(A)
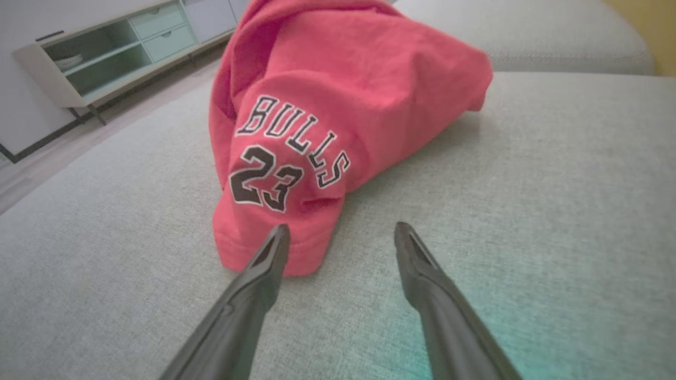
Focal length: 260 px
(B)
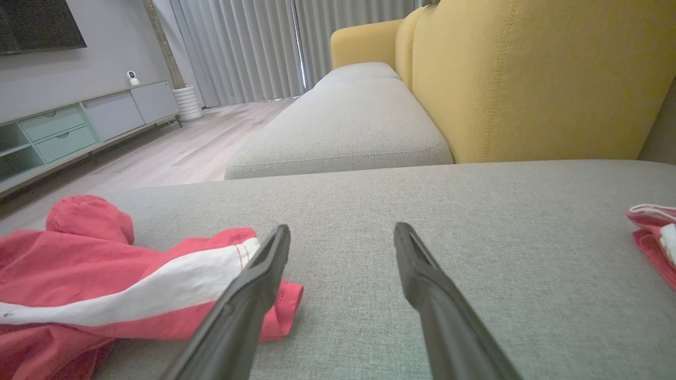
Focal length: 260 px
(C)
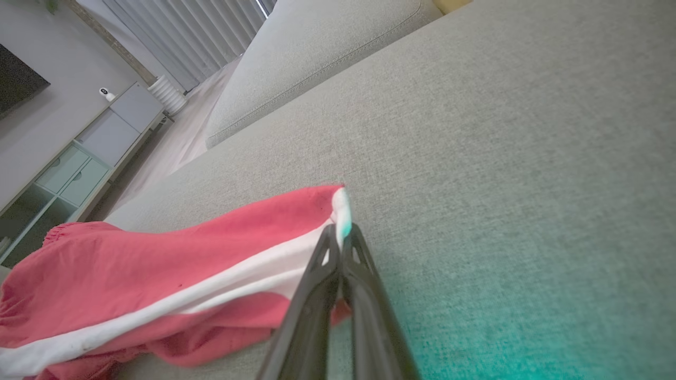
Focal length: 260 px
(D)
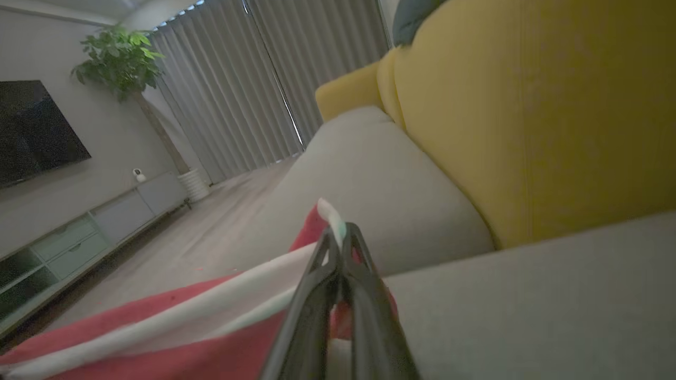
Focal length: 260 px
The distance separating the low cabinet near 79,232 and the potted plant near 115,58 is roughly 73.7in.
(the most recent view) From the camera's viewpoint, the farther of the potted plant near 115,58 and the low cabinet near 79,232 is the potted plant.
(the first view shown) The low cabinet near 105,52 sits 64.2in from the camera.
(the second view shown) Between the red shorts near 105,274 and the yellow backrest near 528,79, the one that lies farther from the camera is the yellow backrest.
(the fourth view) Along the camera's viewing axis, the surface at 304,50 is 124.8in out.
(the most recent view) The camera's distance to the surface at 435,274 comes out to 11.0in.
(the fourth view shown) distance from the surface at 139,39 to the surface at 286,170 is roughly 82.0in
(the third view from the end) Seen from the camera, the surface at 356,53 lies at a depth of 96.6in.
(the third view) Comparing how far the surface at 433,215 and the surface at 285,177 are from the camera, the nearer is the surface at 433,215.
